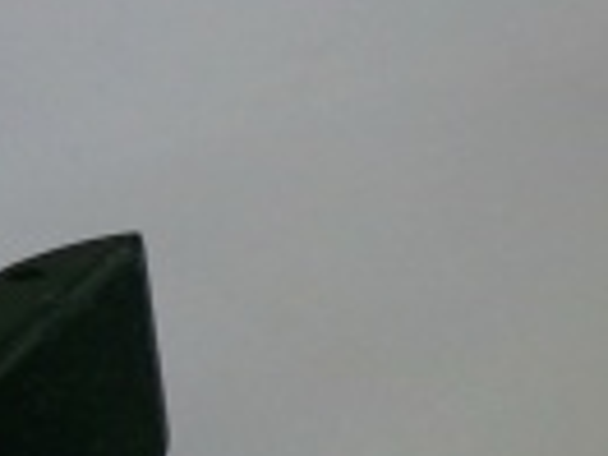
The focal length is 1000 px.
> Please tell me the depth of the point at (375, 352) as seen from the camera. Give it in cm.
Around 30.2 centimetres.
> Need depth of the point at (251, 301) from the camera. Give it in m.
0.313 metres or so.
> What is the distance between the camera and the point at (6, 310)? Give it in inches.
Roughly 3.2 inches from the viewpoint.
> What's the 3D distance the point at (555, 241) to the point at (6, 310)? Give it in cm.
It comes to 28.7 centimetres.
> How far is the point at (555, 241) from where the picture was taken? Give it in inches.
13.6 inches from the camera.
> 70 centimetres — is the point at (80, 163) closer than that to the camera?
Yep
